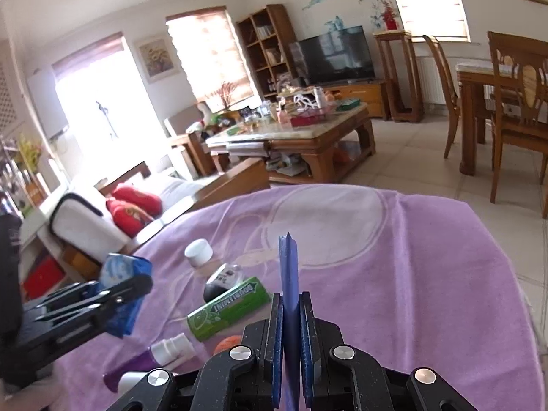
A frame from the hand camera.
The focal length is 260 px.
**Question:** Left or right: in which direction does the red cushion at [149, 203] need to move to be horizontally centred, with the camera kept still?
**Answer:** right

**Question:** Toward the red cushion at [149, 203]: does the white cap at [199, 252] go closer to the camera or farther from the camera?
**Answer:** farther

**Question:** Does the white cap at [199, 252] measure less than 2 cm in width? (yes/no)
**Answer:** no

